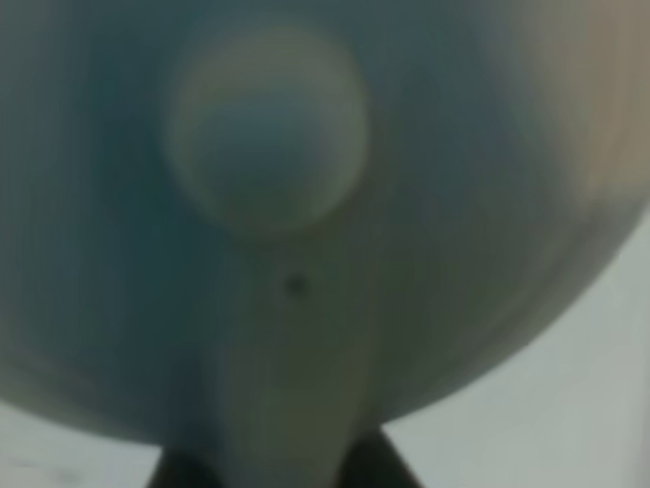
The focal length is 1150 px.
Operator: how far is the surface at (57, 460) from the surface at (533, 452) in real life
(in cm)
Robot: 27.0
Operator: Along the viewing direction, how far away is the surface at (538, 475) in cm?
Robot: 54.3
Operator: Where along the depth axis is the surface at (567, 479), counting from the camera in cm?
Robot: 56.8
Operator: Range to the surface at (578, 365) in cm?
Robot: 51.0
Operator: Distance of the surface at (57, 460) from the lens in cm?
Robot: 31.2
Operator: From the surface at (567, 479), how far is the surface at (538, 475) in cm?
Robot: 3.1
